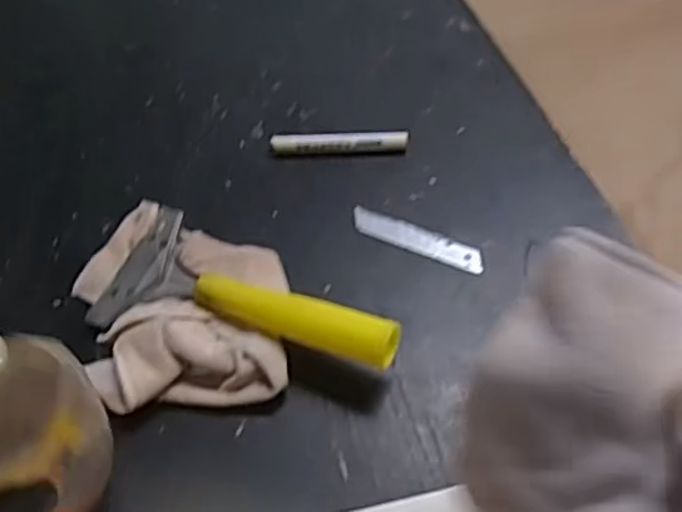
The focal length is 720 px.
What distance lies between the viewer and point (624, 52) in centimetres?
167.4

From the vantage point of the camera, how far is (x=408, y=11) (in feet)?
2.225

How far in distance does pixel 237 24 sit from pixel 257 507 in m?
0.458

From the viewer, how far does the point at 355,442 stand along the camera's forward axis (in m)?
0.459

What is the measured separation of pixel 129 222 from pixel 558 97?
56.15 inches

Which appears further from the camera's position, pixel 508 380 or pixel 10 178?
pixel 10 178

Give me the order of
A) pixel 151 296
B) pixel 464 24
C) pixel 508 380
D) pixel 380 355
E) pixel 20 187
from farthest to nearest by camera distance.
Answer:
pixel 464 24 > pixel 20 187 > pixel 151 296 > pixel 380 355 > pixel 508 380

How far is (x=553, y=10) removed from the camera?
173.9 cm

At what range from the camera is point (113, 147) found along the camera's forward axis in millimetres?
609

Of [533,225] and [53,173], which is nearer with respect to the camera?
[533,225]

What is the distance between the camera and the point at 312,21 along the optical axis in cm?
68.3

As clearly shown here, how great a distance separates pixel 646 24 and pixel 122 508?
5.426 feet

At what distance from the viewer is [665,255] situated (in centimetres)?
148.2

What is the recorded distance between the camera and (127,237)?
0.535 m

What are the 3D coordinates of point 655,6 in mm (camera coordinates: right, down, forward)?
(728, -578, 1707)

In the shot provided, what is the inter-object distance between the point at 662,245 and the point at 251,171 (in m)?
1.144

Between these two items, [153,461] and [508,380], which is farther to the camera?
[153,461]

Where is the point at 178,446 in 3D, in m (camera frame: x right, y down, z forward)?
(-0.105, 0.123, 0.464)

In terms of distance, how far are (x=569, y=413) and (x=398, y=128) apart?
0.354 meters

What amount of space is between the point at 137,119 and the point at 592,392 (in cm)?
47.1

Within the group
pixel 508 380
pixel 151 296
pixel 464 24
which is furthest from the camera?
pixel 464 24

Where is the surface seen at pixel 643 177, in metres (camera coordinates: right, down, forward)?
(0.646, -0.167, 1.569)

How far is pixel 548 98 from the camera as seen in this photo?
175.3cm
